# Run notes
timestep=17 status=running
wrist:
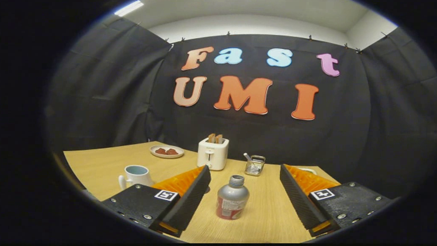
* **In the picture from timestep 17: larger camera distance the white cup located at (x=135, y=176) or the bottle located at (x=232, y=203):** white cup
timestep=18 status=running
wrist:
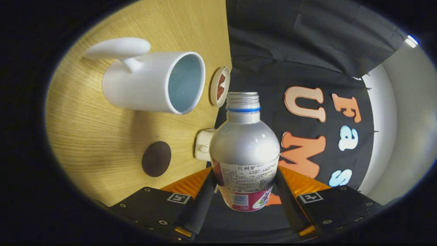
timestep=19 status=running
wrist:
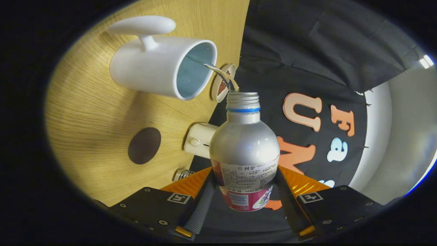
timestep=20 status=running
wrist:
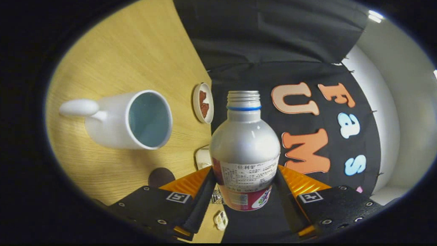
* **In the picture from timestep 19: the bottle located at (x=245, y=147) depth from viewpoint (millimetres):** 102
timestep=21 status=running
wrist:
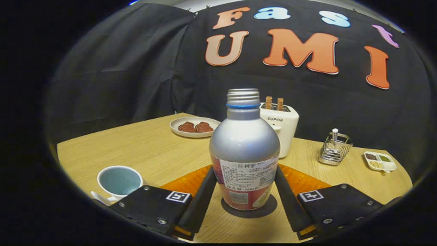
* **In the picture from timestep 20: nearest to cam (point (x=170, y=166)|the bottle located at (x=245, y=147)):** bottle located at (x=245, y=147)
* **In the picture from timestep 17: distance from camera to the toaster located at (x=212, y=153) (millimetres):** 615
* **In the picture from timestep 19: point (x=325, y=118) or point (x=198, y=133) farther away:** point (x=325, y=118)
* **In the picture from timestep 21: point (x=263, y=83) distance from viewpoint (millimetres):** 702
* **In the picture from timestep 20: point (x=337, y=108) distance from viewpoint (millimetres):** 724
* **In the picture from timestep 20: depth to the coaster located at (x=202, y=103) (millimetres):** 595
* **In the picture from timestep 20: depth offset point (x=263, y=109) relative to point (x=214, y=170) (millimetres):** 743
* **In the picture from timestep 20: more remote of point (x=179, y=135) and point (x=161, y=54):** point (x=179, y=135)
